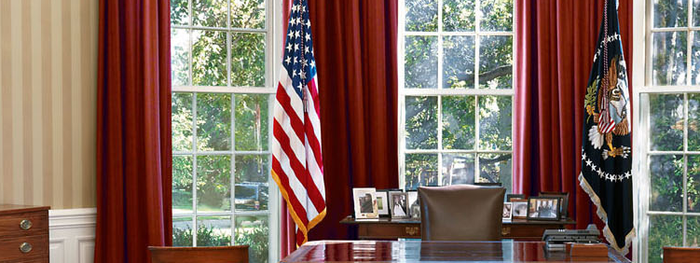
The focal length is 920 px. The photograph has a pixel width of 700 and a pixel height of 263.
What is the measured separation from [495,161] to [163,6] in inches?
103

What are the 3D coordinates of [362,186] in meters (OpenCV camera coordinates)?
(0.09, 0.40, 6.67)

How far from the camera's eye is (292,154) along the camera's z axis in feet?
20.8

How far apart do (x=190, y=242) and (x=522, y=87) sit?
2630 mm

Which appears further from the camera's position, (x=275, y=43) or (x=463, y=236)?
(x=275, y=43)

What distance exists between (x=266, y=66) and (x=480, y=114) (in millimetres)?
1624

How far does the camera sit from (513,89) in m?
6.74

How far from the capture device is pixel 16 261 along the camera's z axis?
5546mm

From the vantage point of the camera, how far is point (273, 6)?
683 cm

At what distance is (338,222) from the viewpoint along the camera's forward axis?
6764 millimetres

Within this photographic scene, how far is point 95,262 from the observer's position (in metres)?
6.29

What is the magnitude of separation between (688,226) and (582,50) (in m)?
1.47

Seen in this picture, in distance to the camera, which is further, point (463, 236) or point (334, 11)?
point (334, 11)

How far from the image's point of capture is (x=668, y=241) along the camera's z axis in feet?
21.2

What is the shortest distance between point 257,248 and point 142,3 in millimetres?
1929

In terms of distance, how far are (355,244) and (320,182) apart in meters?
1.60

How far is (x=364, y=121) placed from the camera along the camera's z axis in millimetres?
6731

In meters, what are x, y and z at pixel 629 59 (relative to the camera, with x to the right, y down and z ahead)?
(1.98, -0.51, 6.36)

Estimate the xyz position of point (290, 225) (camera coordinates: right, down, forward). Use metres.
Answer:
(-0.42, 0.67, 6.68)

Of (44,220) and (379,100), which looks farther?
(379,100)

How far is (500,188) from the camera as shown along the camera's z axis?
5392 millimetres
